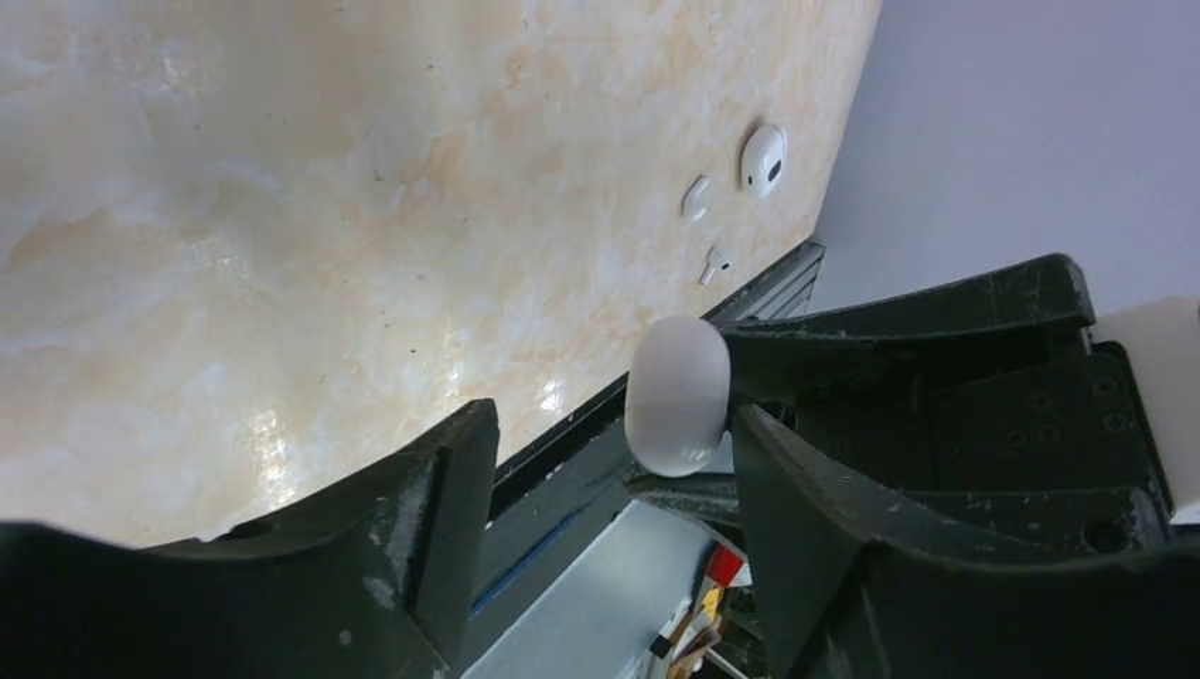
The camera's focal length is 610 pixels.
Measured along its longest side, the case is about 4 centimetres.
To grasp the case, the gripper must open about 2 centimetres.
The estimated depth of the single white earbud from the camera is 44 centimetres.
